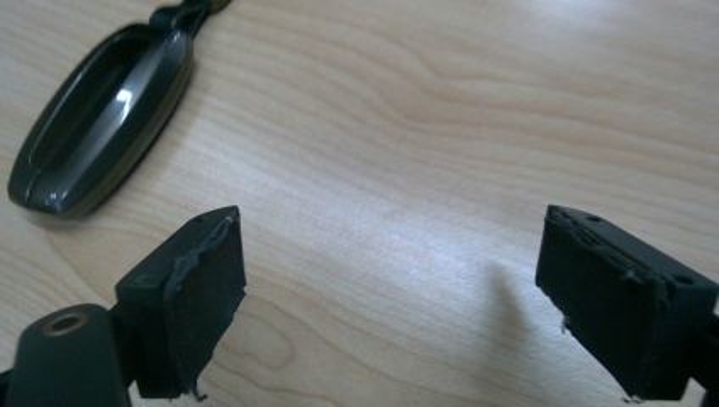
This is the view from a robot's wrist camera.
The point at [618, 17] vs the glossy dark oval key fob near [104, 119], which is nearer the lens?

glossy dark oval key fob near [104, 119]

The point at [163, 121] vs the point at [324, 287], which is nearer the lens?

point at [324, 287]

The point at [482, 295] vs the point at [597, 41], which is nearer the lens?

point at [482, 295]

Tell me if the point at [307, 165] is beyond 30 cm from the camera. Write 1 for yes and 0 for no.

0

The point at [338, 256] — depth, in cm? Just the number.

12.3

how far between the glossy dark oval key fob near [104, 119] and the point at [307, 165]
Use cm. Just the number.

7.4

